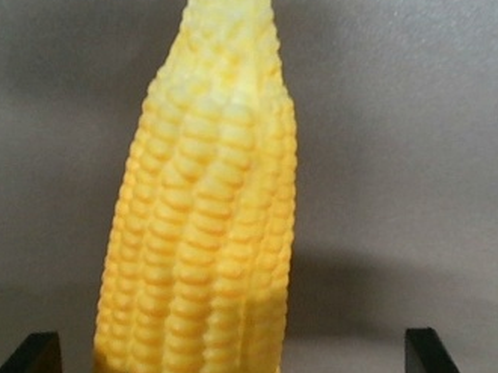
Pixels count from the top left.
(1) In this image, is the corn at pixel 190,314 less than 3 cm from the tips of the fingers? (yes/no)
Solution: No.
